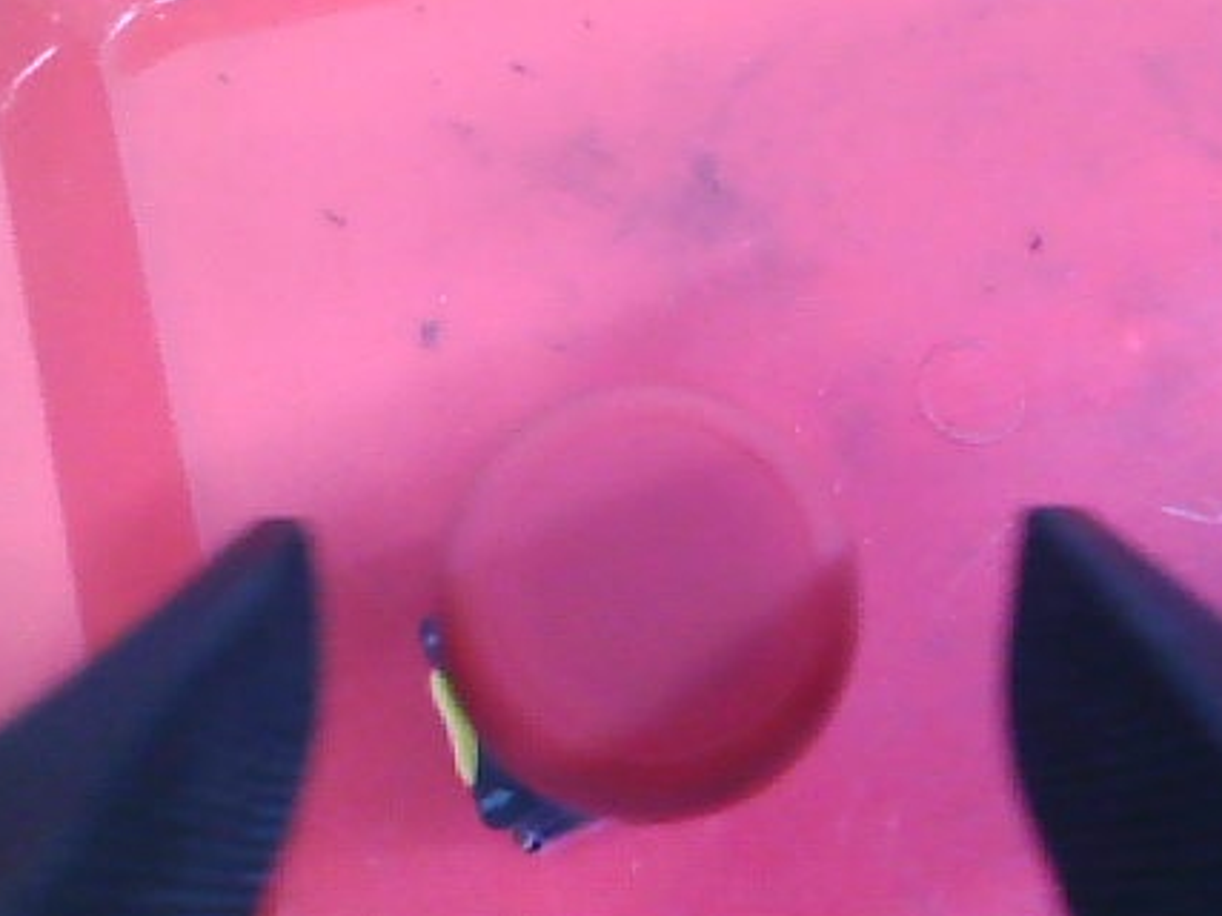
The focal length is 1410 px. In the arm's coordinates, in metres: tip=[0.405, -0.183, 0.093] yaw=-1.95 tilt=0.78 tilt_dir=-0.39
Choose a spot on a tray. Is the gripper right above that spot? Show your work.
Tray: at (1020, 61)
Going straight down, the gripper lands at: (672, 630)
Gap right in the image ≈ 0.063 m
Gap up in the image ≈ 0.109 m
Image right, in the arm's axes = (cos(yaw), sin(yaw)) = (cos(-1.95), sin(-1.95)) = (-0.370, -0.929)
Image up, in the arm's axes = (-sin(yaw), cos(yaw)) = (0.929, -0.370)
Move = gap right × image right + gap up × image up = 0.063 × (-0.370, -0.929) + 0.109 × (0.929, -0.370) = (0.078, -0.099) m
Target = tip + move = (0.405, -0.183) + (0.078, -0.099) = (0.483, -0.282) m
Length of the move = √(0.078² + (-0.099)²) = 0.126 m
Lined up (within 0.02 m)? 0.126 ≥ 0.02, so no
